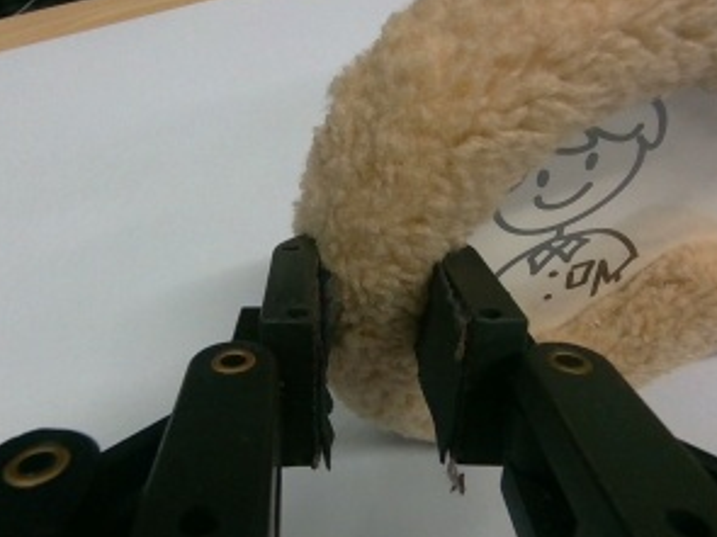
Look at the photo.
The image puts the point at (428,1) at a depth of 8.6cm.
Measured from the camera, the point at (421,246) is 9.2cm away.
The depth at the point at (594,30) is 7.9cm.
The point at (647,353) sits deeper in the scene than the point at (414,392), by 3.9cm.
The point at (511,479) appears at a camera distance of 8.0cm.
